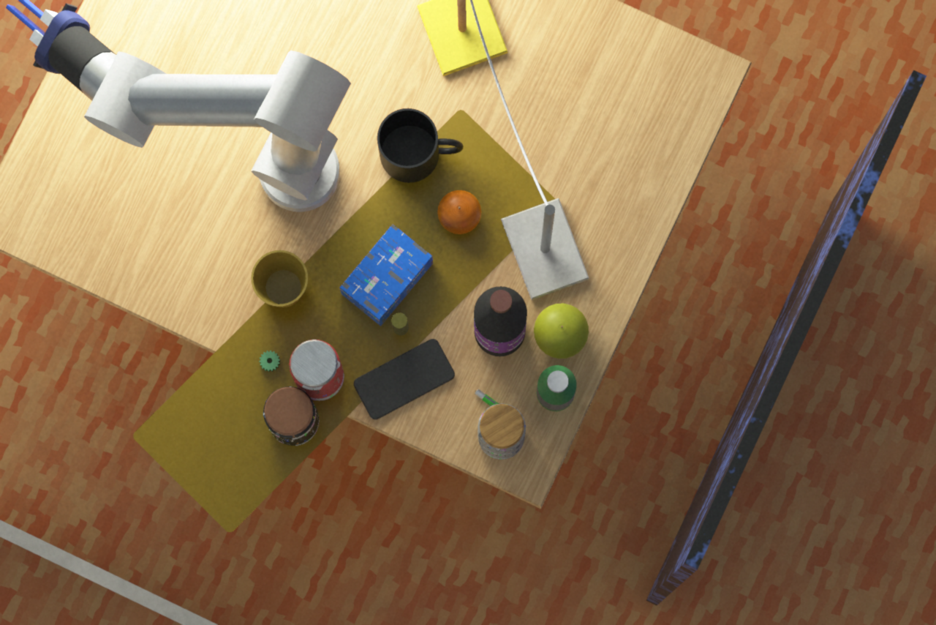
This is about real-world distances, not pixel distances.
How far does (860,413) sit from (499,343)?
1.02m

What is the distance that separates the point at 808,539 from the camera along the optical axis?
5097 mm

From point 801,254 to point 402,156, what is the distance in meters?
0.95

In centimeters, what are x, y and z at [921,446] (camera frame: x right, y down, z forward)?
(76.9, 22.7, 511.9)

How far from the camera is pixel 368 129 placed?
14.810ft

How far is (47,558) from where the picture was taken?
4.03 metres

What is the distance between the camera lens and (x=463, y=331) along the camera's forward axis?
446.9 cm

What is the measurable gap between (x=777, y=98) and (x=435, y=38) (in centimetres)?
90.4

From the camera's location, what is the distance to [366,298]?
4411 millimetres

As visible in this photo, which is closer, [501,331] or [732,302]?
[501,331]

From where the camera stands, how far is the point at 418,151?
4504 millimetres

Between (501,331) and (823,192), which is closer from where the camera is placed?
(501,331)

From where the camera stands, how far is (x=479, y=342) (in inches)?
174.30

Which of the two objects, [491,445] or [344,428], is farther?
[344,428]

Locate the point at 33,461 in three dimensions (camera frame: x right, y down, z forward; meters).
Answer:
(-0.737, 0.252, 5.123)

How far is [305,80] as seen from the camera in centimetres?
388.6

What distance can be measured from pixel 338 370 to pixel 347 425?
81.2 centimetres
